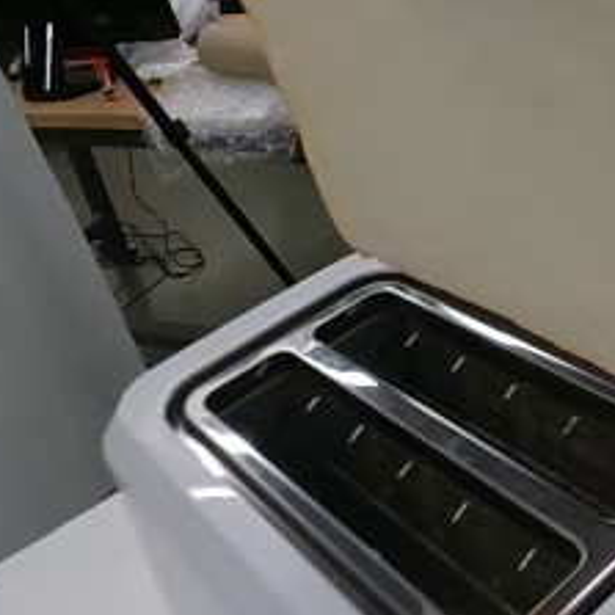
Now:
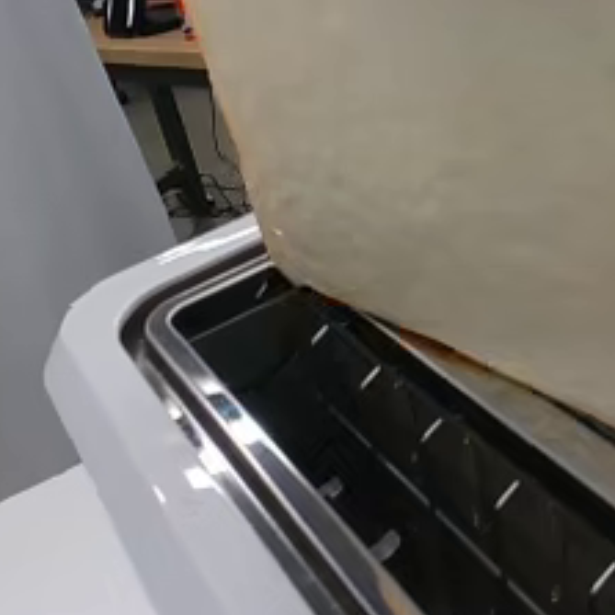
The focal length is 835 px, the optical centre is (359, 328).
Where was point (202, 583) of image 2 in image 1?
[271, 588]
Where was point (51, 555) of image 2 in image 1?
[52, 604]
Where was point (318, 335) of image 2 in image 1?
[311, 404]
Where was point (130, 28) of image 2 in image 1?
[49, 92]
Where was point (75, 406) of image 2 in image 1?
[139, 472]
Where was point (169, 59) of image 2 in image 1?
[93, 121]
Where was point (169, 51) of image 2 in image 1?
[92, 113]
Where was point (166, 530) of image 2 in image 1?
[236, 556]
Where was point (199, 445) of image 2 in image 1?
[247, 493]
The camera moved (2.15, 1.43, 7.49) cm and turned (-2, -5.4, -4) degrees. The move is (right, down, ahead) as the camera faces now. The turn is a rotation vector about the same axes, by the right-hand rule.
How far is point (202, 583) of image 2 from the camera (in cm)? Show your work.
Same point in image 1: (271, 588)
Lens distortion: small
With the camera's turn undone = (271, 588) rotated by (2, 5.4, 4) degrees = (334, 551)
Disparity in x = 334 - 202 = 132 px
Pixels from centre = 334 - 359 = -25 px
Depth = (focal length * move right - pixels from centre * move ahead) / disparity = (835 * 2.15 - (-25) * 7.49) / 132 = (1795.25 - (-187.25)) / 132 = 1982.5 / 132 = 15.0 cm
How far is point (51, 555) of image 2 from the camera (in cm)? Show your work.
Same point in image 1: (52, 604)
Lens distortion: small
With the camera's turn undone = (52, 604) rotated by (2, 5.4, 4) degrees = (125, 546)
Disparity in x = 125 - 51 = 74 px
Pixels from centre = 125 - 359 = -234 px
Depth = (focal length * move right - pixels from centre * move ahead) / disparity = (835 * 2.15 - (-234) * 7.49) / 74 = (1795.25 - (-1752.66)) / 74 = 3547.91 / 74 = 47.9 cm
